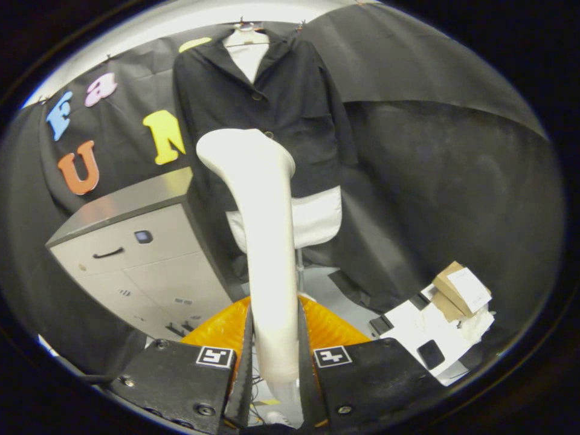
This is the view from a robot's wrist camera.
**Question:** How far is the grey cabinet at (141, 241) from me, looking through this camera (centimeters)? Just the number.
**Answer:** 34.6

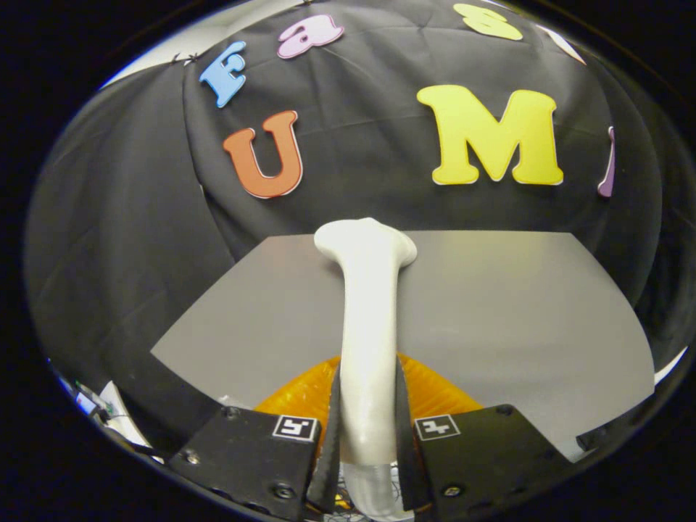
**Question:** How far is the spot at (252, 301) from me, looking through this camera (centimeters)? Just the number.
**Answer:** 24.9

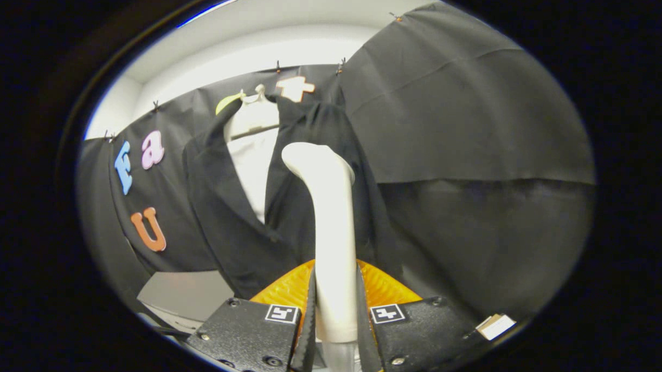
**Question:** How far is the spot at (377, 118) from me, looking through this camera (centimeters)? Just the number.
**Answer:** 63.9

